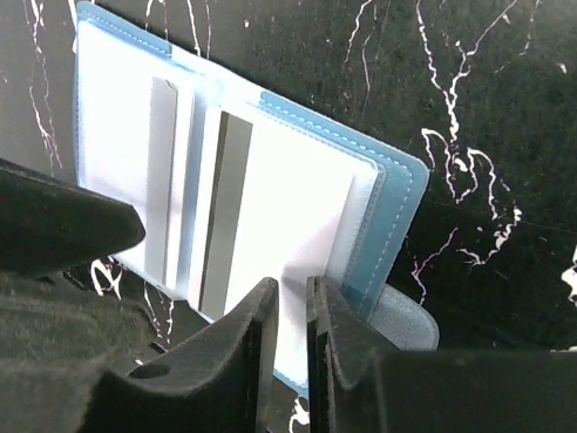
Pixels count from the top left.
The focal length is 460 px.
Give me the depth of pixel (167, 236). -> 19.1 cm
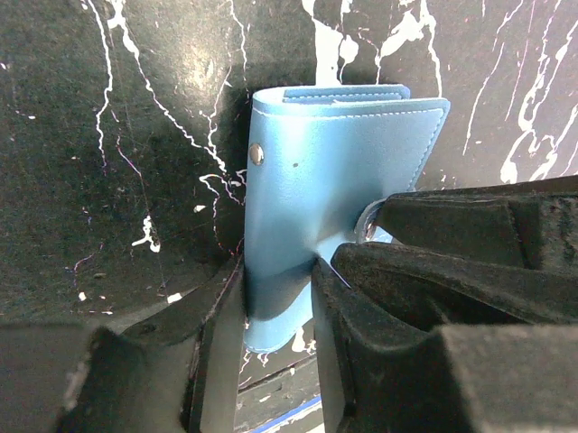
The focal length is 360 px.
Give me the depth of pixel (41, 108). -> 8.5 cm
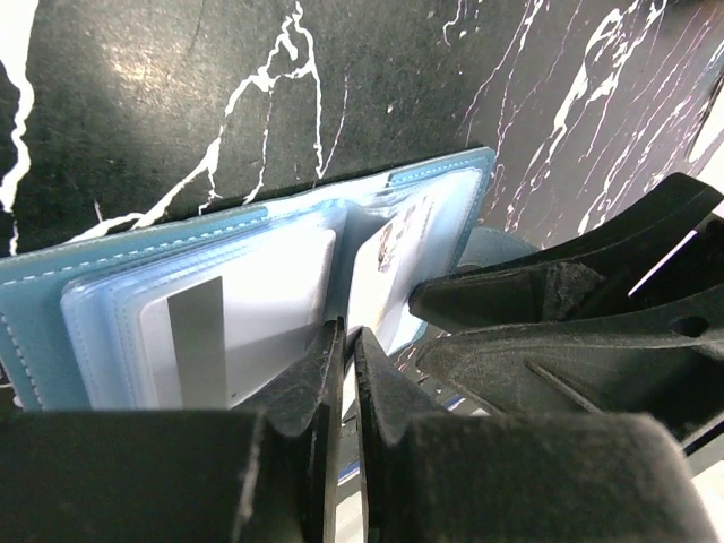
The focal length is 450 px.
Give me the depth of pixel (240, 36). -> 8.2 cm
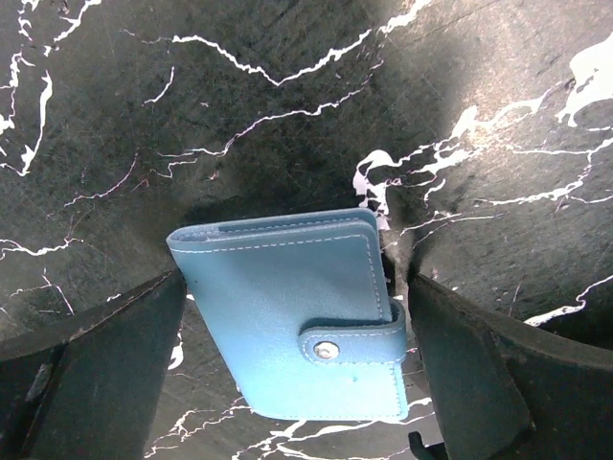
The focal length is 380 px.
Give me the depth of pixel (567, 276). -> 14.2 cm
